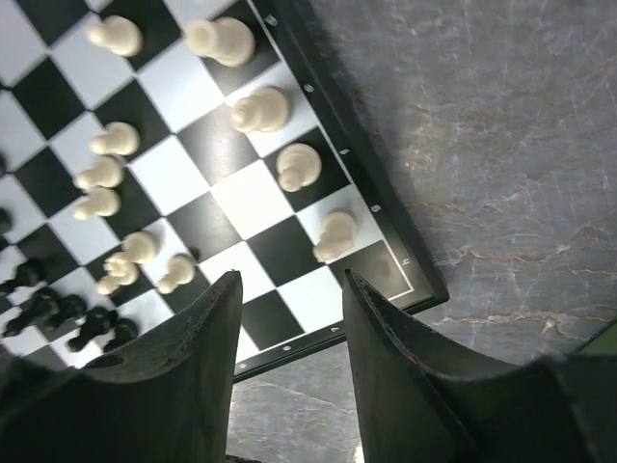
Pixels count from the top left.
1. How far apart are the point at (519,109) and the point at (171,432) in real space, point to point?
0.193 metres
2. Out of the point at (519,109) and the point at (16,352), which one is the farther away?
The point at (16,352)
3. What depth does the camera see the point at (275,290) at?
0.225 metres
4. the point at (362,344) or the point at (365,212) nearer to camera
The point at (362,344)
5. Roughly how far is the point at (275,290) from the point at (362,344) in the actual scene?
0.123 metres
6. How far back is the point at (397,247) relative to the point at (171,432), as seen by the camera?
0.142 metres
